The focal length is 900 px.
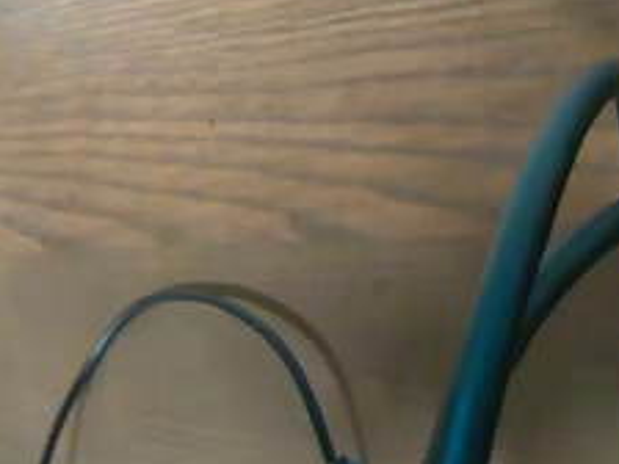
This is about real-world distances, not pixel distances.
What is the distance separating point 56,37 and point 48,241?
11.5cm

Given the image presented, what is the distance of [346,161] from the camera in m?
0.347

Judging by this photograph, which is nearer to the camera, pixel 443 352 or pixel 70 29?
pixel 443 352

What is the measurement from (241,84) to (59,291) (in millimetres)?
145

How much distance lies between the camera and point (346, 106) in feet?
1.157

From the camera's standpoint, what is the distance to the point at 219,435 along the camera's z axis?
1.195ft

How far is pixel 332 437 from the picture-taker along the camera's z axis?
1.069 ft

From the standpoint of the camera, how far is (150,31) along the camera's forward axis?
1.460 feet

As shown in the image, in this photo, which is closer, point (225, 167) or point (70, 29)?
point (225, 167)

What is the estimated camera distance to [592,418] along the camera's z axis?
26.2 cm

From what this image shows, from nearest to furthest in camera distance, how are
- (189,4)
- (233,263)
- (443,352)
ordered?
1. (443,352)
2. (233,263)
3. (189,4)

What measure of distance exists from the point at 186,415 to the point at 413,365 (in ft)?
0.380

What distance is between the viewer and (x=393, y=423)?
0.309m

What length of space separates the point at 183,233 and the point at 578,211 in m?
0.186

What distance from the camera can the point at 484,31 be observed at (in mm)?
316

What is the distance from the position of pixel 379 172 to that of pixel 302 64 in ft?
0.218

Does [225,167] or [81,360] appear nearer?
[225,167]

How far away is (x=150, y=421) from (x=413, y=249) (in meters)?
0.149

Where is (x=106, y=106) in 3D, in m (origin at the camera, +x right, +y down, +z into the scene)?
(-0.099, -0.062, 0.458)

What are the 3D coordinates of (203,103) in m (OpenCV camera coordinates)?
(-0.046, -0.057, 0.410)

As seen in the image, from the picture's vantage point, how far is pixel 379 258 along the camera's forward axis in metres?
0.328

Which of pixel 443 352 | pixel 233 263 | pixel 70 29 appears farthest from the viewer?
pixel 70 29

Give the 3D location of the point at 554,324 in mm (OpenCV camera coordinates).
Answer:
(77, 29, 276)
